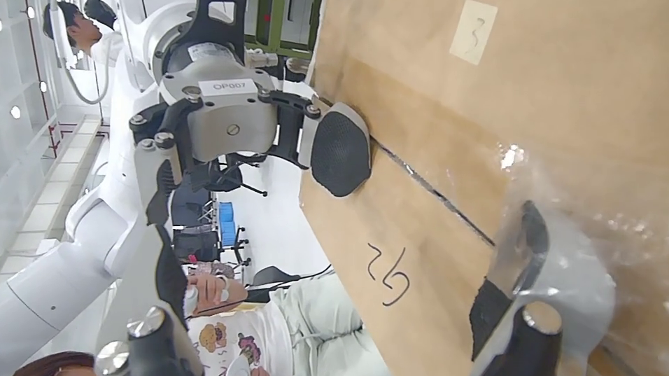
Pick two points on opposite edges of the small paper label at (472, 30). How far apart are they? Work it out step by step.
True span: about 2.1 cm
Endpoints: (463, 59), (482, 3)
Span in pixels = sqrt((482 - 463)^2 + (59 - 3)^2) = 59 px
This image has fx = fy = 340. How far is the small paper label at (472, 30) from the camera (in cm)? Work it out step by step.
Depth = focal length * true span / span in pixels = 340 * 2.1 / 59 = 12.1 cm
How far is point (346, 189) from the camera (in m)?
0.22
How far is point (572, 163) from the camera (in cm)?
9.6
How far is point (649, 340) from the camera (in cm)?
7.8
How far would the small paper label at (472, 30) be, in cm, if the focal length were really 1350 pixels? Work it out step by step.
Depth = focal length * true span / span in pixels = 1350 * 2.1 / 59 = 48.1 cm
